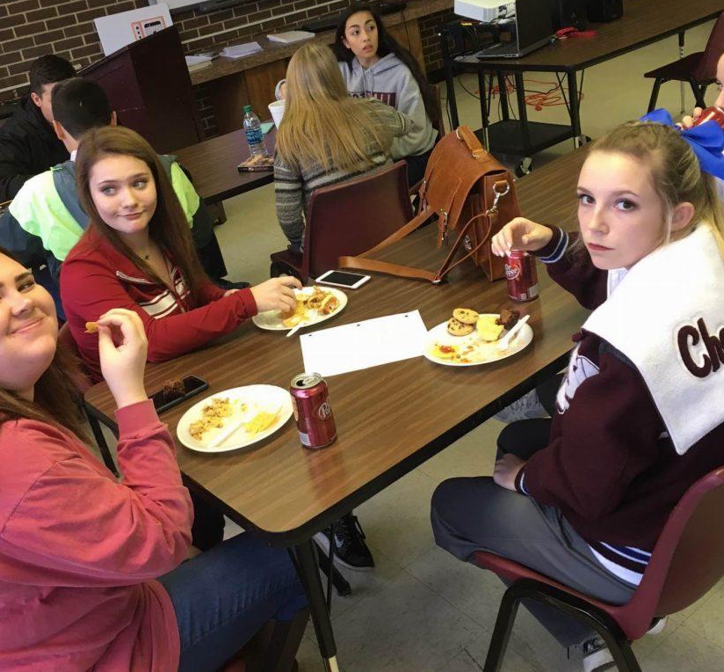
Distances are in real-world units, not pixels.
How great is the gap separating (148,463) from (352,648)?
0.90 meters

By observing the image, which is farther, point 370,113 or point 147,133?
point 147,133

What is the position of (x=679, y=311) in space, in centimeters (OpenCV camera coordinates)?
(48, -4, 125)

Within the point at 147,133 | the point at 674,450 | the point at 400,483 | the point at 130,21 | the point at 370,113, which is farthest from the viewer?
the point at 130,21

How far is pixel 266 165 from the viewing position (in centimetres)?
327

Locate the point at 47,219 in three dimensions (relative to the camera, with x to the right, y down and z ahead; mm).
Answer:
(-1054, -390, 2726)

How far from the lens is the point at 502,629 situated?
151cm

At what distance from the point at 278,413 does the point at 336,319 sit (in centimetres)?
41

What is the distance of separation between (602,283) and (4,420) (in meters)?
1.18

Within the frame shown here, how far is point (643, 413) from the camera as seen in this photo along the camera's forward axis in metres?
1.23

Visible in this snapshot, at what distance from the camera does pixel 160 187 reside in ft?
6.96

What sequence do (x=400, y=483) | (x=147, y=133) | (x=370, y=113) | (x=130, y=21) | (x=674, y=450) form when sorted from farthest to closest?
(x=130, y=21) > (x=147, y=133) > (x=370, y=113) > (x=400, y=483) > (x=674, y=450)

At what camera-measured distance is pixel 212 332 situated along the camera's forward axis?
188cm

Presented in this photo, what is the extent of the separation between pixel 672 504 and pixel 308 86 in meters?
1.99

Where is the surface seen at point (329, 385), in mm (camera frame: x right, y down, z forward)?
(-64, 100, 1641)

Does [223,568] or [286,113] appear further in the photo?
[286,113]

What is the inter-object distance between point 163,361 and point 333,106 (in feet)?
4.29

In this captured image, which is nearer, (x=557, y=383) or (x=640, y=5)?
(x=557, y=383)

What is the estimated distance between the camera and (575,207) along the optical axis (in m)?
2.23

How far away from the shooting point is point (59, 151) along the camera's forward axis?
391 centimetres

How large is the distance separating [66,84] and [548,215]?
74.9 inches

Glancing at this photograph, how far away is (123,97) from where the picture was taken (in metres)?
4.37

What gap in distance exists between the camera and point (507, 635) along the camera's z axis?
1511 mm
